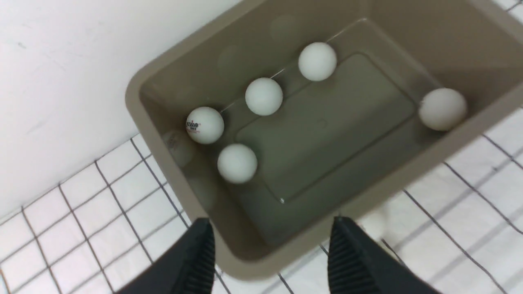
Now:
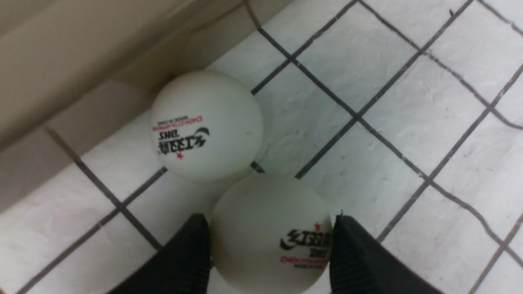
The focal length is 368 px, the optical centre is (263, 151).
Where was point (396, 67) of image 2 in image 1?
[457, 197]
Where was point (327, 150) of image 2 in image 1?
[417, 237]
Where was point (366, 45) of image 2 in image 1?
[442, 184]
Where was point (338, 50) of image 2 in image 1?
[427, 186]
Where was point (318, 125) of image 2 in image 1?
[413, 224]
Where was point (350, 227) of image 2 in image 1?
on the gripper
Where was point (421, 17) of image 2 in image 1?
[476, 169]
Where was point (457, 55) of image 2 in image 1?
[494, 192]
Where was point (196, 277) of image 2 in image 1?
on the gripper
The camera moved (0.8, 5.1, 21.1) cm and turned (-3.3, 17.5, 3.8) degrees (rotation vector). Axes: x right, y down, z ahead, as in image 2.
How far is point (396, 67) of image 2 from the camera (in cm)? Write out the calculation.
In image 1: (457, 197)
Lens distortion: small
Corrected for the turn = (457, 197) rotated by (3.3, -17.5, -3.8) degrees = (331, 164)
Parallax in y = 164 - 67 = 97 px
Pixels from centre = 164 - 151 = 13 px
Depth = (focal length * move down - pixels from centre * move ahead) / parallax = (368 * 5.1 - 13 * 21.1) / 97 = (1876.8 - 274.3) / 97 = 1602.5 / 97 = 16.5 cm
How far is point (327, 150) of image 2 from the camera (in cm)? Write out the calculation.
In image 1: (417, 237)
Lens distortion: small
Corrected for the turn = (417, 237) rotated by (3.3, -17.5, -3.8) degrees = (300, 203)
Parallax in y = 203 - 150 = 53 px
Pixels from centre = 203 - 151 = 52 px
Depth = (focal length * move down - pixels from centre * move ahead) / parallax = (368 * 5.1 - 52 * 21.1) / 53 = (1876.8 - 1097.2) / 53 = 779.6 / 53 = 14.7 cm
